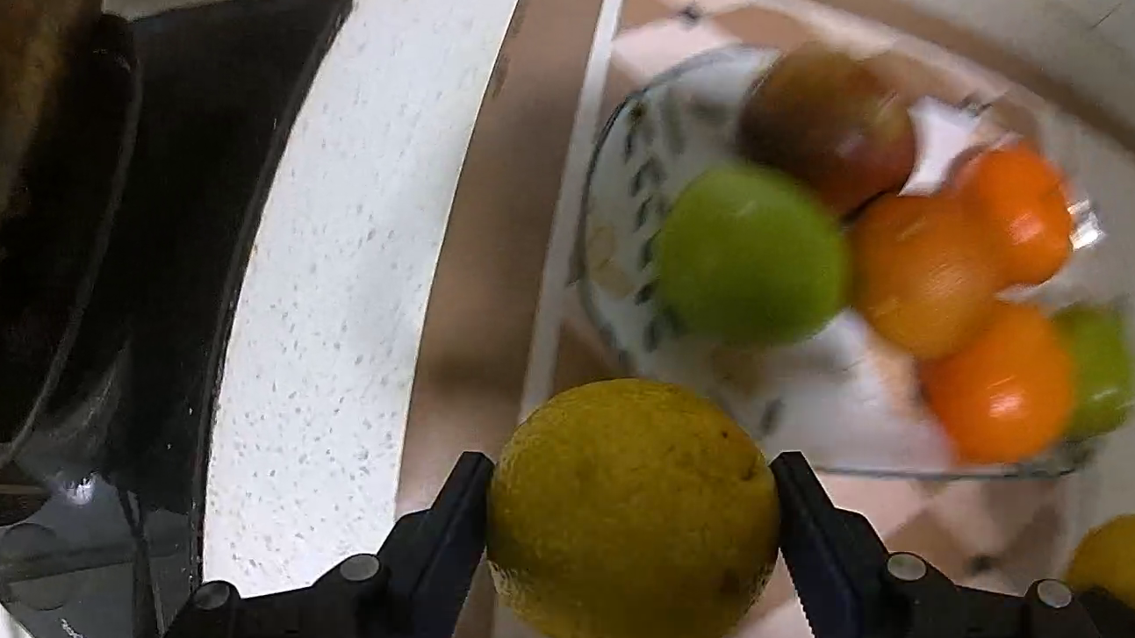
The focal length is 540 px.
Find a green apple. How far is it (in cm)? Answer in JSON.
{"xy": [749, 255], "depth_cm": 14.2}
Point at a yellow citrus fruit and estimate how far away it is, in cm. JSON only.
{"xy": [632, 505], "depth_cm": 8.5}
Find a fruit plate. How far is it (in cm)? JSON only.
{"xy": [836, 397], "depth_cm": 18.6}
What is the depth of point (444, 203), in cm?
19.8
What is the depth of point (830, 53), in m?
0.156
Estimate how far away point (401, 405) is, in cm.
18.1
